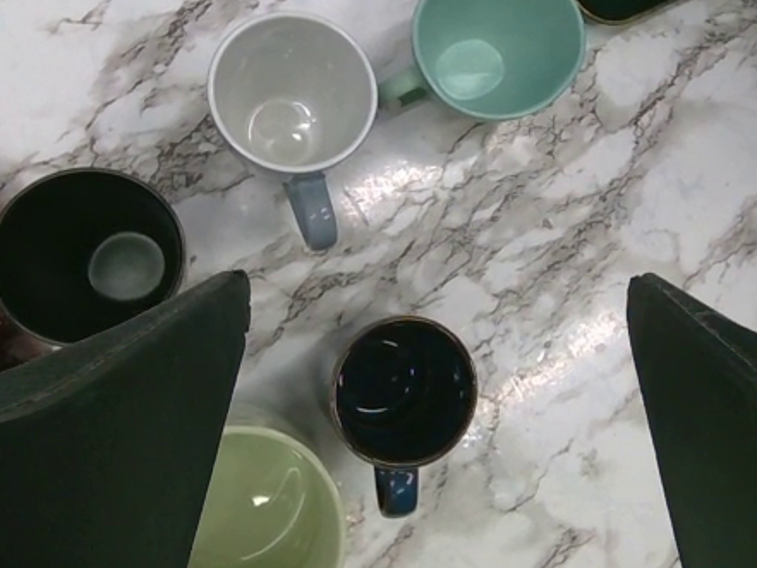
If this photo were mirrored left-to-right, would the teal cup at (x=500, y=33) then appear to the left of the black mug at (x=88, y=246)? yes
If I put my fingers on the right side of the teal cup at (x=500, y=33), from the camera's view, are they between the teal cup at (x=500, y=33) and the white mug at (x=290, y=76)? no
Scanning this photo from top to bottom, which do you reach first, the dark blue mug at (x=400, y=400) or the white mug at (x=290, y=76)? the white mug
If the camera had to face the black mug at (x=88, y=246) squarely, which way would it rotate, left or right? left
